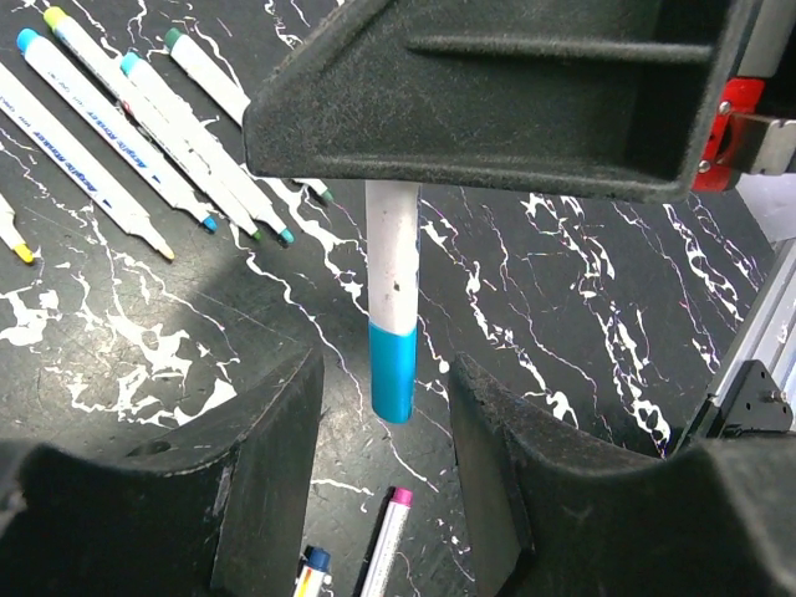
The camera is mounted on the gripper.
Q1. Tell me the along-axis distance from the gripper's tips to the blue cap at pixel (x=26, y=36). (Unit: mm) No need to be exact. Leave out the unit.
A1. 135

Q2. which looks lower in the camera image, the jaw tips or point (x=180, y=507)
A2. point (x=180, y=507)

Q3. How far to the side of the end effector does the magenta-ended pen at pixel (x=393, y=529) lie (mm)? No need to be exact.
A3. right 4

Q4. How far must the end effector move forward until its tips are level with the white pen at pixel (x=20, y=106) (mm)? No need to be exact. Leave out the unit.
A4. 107

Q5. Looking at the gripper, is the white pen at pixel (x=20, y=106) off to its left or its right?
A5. left

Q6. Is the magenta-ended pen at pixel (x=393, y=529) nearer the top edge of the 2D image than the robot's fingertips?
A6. no

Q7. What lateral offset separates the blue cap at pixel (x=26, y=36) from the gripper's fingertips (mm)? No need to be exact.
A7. left 153

